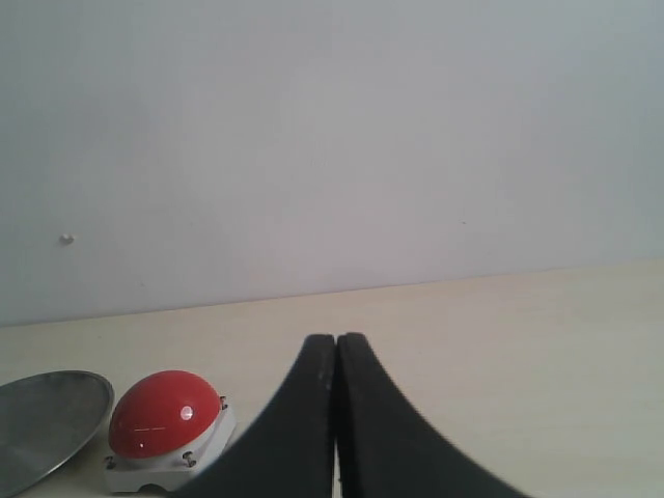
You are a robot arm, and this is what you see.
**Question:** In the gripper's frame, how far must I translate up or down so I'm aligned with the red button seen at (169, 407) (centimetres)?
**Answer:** Down by 20 centimetres.

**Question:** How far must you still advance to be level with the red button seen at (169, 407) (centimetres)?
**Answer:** 24 centimetres.

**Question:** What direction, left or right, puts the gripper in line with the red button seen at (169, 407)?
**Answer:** Left.

